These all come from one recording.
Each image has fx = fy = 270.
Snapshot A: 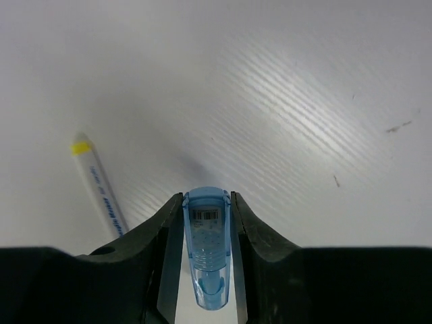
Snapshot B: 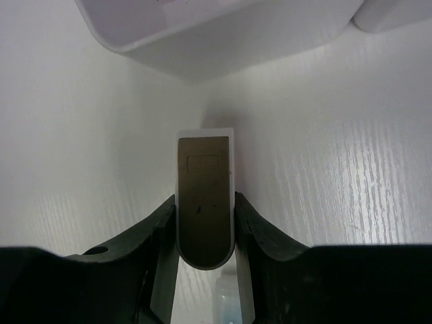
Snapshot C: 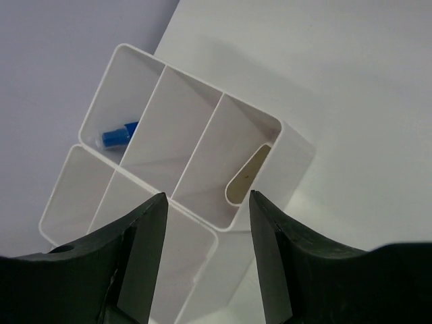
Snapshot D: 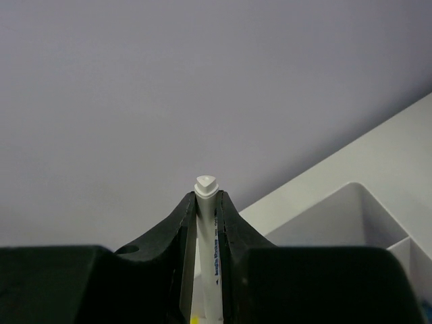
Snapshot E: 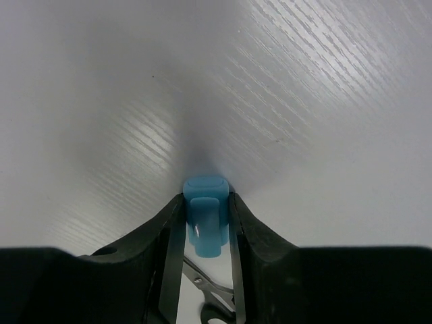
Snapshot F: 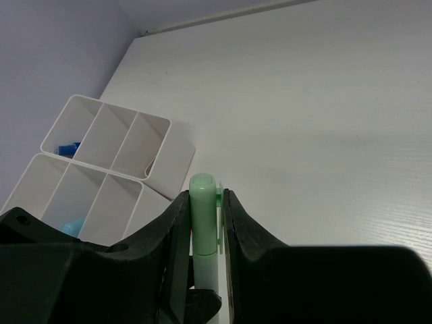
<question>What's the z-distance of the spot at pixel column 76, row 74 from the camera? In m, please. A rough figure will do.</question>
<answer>0.59m</answer>
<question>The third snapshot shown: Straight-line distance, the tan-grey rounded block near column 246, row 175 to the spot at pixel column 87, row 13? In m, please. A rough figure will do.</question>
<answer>0.34m</answer>
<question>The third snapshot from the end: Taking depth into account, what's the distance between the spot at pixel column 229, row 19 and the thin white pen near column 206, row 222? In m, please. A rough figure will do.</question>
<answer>0.27m</answer>
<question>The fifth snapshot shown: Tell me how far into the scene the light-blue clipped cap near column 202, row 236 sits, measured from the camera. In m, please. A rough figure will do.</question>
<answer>0.14m</answer>
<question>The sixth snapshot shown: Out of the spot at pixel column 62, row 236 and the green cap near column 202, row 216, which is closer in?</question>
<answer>The green cap near column 202, row 216</answer>
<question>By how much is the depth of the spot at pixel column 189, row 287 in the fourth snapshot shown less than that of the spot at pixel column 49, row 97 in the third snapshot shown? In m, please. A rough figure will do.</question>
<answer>0.29m</answer>
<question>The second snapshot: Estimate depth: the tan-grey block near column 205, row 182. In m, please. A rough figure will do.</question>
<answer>0.12m</answer>
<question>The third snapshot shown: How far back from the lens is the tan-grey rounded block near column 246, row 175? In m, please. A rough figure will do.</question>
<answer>0.24m</answer>
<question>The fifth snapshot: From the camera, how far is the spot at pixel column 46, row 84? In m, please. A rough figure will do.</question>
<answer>0.12m</answer>
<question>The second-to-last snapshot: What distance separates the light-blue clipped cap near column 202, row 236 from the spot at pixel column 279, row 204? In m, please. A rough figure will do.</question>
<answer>0.05m</answer>
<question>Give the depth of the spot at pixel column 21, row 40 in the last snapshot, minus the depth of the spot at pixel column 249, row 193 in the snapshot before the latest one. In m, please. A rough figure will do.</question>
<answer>0.35m</answer>
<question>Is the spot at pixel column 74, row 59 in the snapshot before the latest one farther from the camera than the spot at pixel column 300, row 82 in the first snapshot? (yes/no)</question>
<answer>No</answer>
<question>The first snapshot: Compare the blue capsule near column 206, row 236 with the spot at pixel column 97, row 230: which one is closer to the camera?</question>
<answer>The blue capsule near column 206, row 236</answer>
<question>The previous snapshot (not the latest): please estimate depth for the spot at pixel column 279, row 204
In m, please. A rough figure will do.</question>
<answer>0.16m</answer>
